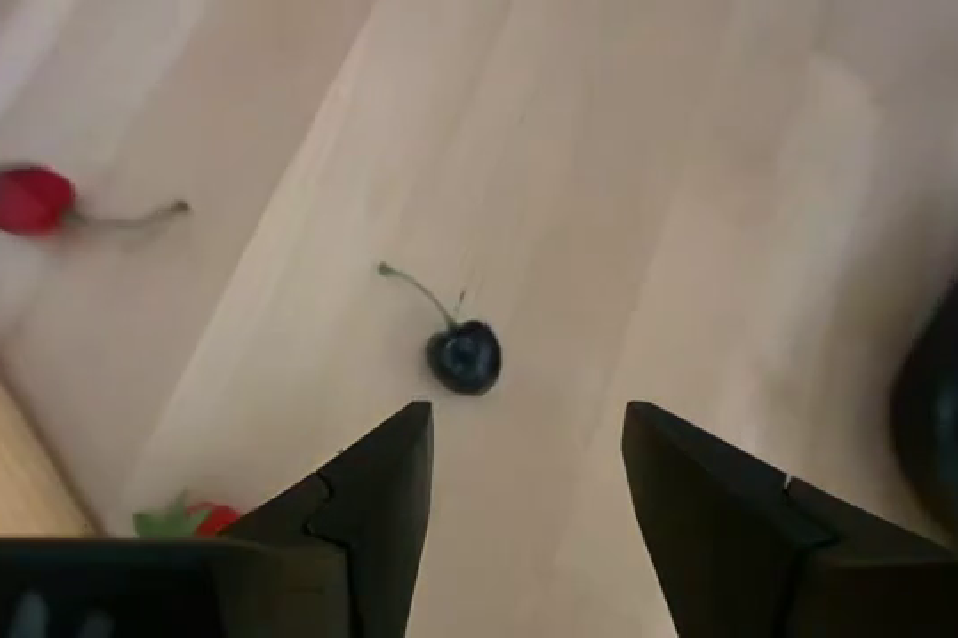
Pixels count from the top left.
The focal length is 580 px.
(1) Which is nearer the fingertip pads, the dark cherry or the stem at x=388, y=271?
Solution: The dark cherry.
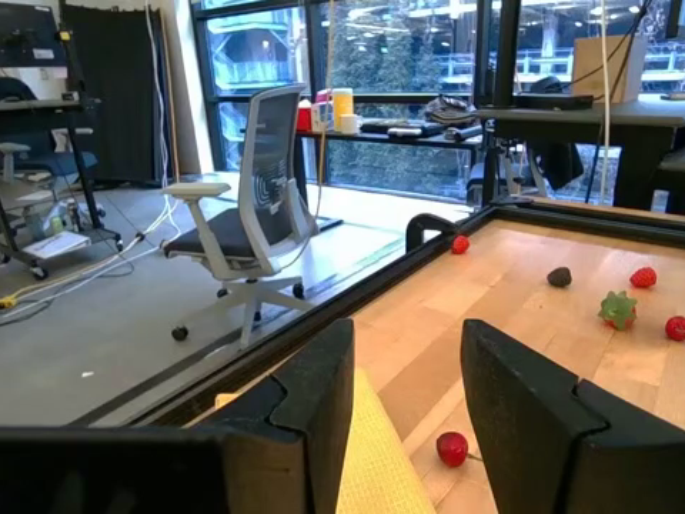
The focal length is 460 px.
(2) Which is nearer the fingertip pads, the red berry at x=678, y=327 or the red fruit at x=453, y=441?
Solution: The red fruit.
